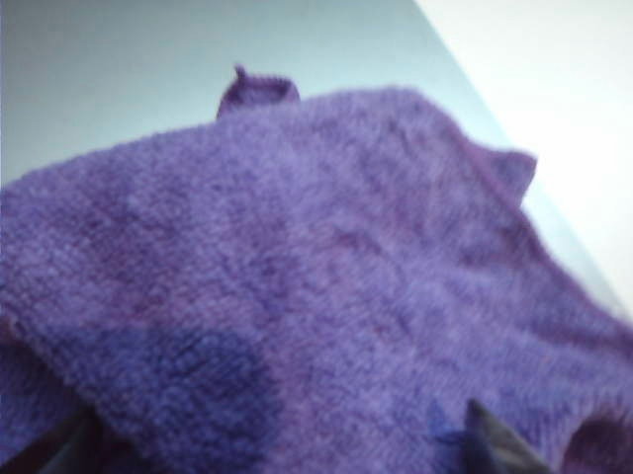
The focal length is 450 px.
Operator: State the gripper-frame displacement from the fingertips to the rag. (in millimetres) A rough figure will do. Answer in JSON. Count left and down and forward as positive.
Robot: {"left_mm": -2, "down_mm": -18, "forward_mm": 31}
